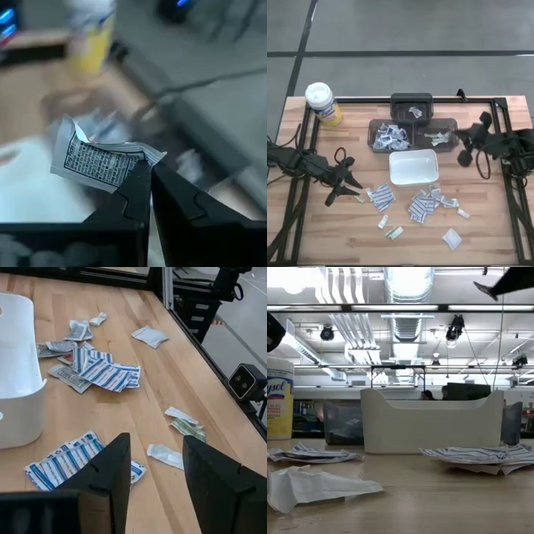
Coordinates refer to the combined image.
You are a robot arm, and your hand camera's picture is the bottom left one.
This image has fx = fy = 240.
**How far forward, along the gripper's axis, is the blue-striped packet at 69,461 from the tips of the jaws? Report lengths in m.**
around 0.118m

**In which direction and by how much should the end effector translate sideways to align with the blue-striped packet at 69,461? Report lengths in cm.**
8.2cm to the left

